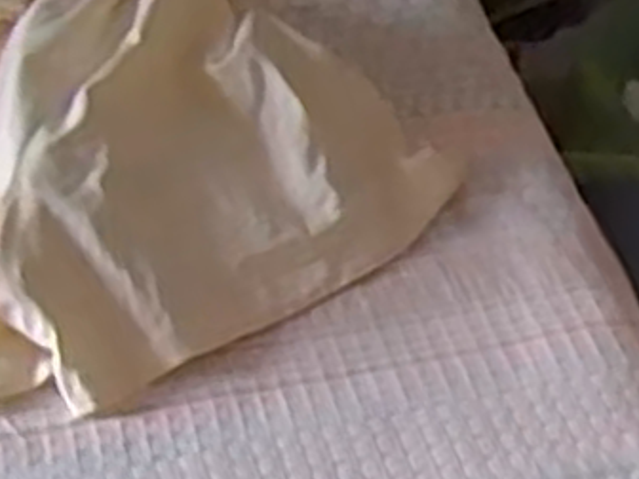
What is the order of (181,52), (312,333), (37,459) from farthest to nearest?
(181,52) > (312,333) > (37,459)

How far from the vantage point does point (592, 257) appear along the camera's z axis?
0.638 m

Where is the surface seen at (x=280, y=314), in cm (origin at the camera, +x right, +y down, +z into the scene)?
(-1.8, 3.4, 60.8)

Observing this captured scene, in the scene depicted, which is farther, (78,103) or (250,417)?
(78,103)

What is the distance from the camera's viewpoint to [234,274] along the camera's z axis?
609 millimetres

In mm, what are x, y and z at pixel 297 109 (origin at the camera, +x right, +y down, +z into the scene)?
(-11, -63, 646)

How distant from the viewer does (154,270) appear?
1.949ft

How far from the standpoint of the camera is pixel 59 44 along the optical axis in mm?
659

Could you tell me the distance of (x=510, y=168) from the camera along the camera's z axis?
2.259 feet

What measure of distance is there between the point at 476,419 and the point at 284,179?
16.1cm

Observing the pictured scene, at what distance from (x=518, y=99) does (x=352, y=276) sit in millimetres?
187

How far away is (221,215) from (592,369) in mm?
184

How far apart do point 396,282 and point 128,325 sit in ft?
0.432

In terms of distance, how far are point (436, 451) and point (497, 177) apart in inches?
7.15

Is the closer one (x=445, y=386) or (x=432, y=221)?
(x=445, y=386)

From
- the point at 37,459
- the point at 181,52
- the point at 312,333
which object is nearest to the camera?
the point at 37,459

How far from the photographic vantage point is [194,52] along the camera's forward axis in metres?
0.679

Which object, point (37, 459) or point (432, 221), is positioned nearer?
point (37, 459)

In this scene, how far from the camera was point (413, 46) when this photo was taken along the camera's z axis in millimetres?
775

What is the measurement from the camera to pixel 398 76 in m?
0.733

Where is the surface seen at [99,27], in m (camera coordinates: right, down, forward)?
(-0.113, -0.109, 0.682)

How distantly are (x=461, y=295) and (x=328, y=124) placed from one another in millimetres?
107

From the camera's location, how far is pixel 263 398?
571 mm
